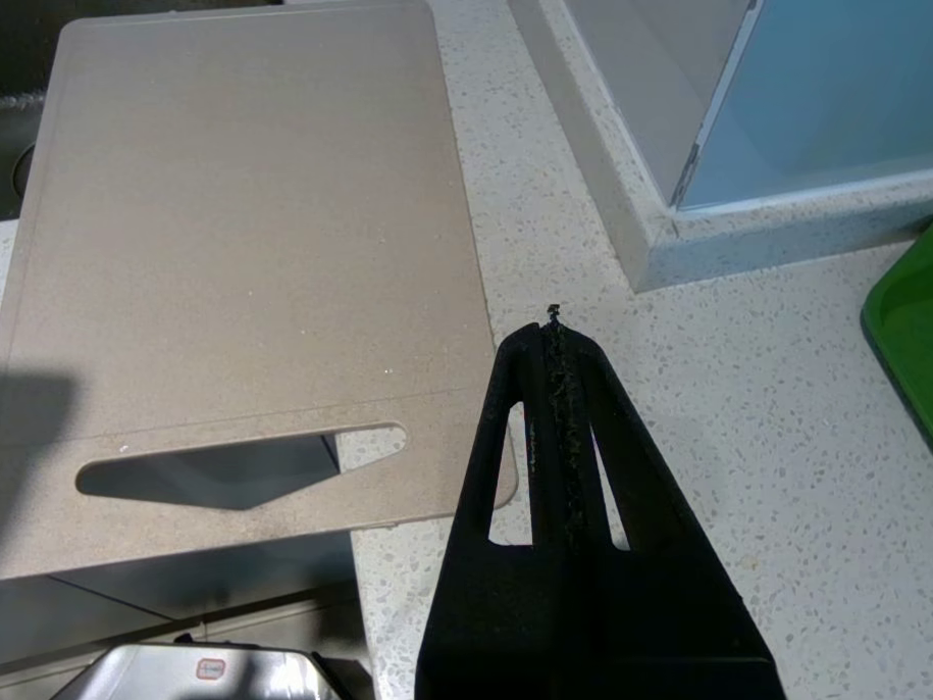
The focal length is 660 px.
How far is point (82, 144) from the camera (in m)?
0.40
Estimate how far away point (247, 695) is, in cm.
80.5
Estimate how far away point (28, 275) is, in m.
0.35
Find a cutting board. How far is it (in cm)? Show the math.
Location: (238, 254)
Edge pixels: (2, 302), (479, 268)
Span in the image = √((479 − 2)² + (302 − 268)²) = 478 px
True span ≈ 25.2 cm
Depth = focal length × true span ÷ span in the image = 660 × 25.2 ÷ 478 = 34.8 cm
